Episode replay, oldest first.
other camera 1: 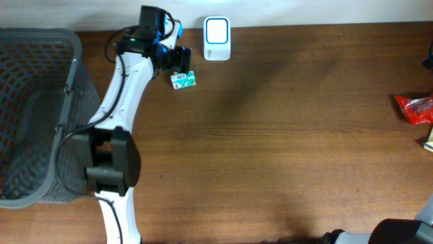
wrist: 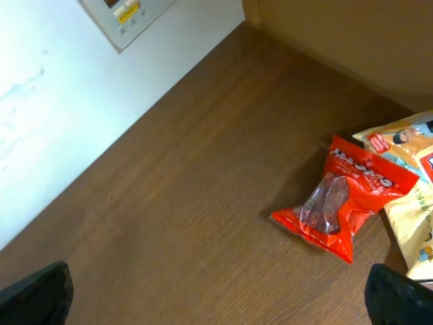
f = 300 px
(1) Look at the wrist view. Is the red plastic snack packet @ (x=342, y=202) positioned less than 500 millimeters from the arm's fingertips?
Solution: yes
